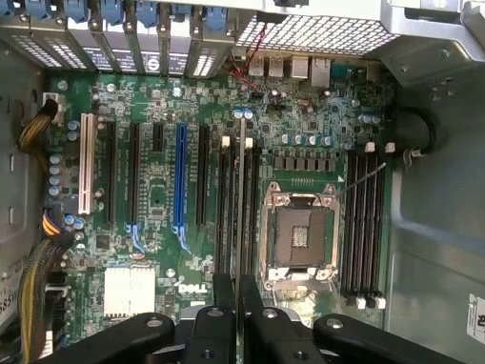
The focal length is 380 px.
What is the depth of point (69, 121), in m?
0.323
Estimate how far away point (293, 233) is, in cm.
35.5
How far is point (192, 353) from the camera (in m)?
0.086
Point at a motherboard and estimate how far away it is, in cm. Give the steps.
Position in the image: (183, 181)
Endpoints: (47, 207), (389, 195)
Size in pixels = sqrt((389 - 47)**2 + (207 - 195)**2) = 342 px
Real size ~ 31.5 cm
Distance from the camera = focal length * real size / size in pixels = 380 * 31.5 / 342 = 35.0 cm
